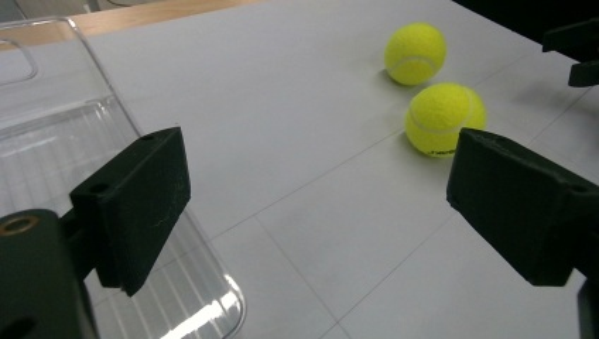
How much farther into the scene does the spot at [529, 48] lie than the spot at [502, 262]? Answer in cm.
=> 25 cm
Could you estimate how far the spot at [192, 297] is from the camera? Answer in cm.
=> 18 cm
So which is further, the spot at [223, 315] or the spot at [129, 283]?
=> The spot at [223, 315]
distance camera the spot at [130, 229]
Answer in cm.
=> 7 cm
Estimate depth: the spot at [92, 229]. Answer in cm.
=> 6 cm
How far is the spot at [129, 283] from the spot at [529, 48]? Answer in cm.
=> 62 cm
